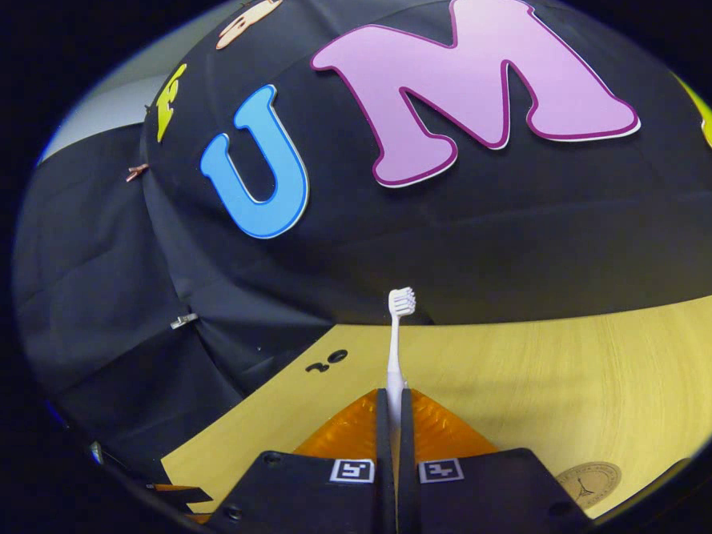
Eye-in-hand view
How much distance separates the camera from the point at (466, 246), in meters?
0.349 meters
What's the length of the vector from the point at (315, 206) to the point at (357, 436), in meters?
0.418 meters
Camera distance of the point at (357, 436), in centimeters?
8.5 centimeters
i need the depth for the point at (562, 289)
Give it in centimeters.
29.6 centimeters
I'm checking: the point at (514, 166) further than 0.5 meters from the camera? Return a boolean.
False
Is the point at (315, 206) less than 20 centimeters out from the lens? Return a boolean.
False
